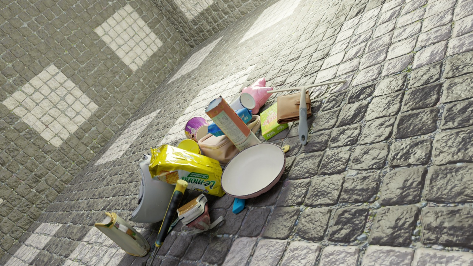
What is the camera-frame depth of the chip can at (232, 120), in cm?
101.2
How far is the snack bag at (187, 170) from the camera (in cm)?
102.8
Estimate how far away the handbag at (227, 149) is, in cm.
118.5
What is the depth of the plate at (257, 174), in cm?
91.9
